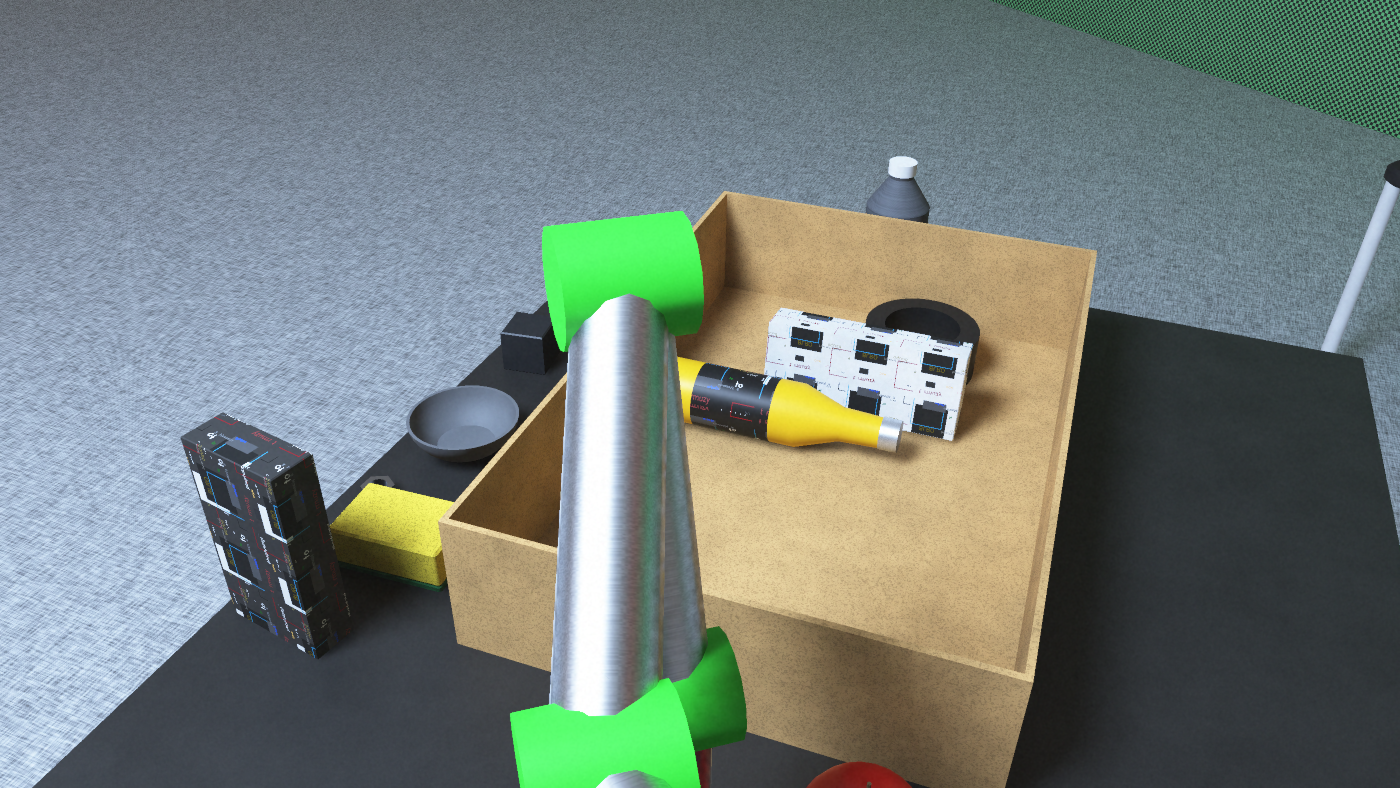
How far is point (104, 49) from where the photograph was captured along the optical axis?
13.064 ft

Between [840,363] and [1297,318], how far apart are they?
1878 mm

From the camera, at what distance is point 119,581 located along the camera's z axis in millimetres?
1724

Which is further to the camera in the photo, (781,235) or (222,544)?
(781,235)

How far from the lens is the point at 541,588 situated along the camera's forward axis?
2.463 feet

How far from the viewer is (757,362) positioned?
114.3cm

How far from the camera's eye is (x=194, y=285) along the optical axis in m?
2.52

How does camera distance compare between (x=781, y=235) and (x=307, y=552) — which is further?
(x=781, y=235)

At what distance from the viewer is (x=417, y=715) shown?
763 mm

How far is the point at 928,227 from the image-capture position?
115.1 centimetres

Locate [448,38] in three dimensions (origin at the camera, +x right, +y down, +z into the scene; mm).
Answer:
(-954, -1349, 4145)

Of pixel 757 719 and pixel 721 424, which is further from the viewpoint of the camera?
pixel 721 424

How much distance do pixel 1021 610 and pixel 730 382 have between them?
1.067 feet

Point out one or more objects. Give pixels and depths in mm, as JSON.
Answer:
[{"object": "cube", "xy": [529, 343], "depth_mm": 1104}, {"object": "sponge", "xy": [393, 536], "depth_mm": 857}]

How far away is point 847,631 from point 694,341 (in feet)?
1.81

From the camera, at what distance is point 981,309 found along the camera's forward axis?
3.871 ft

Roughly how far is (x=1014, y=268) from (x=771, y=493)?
0.39 m

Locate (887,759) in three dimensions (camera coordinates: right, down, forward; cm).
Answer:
(12.3, 24.1, 72.0)
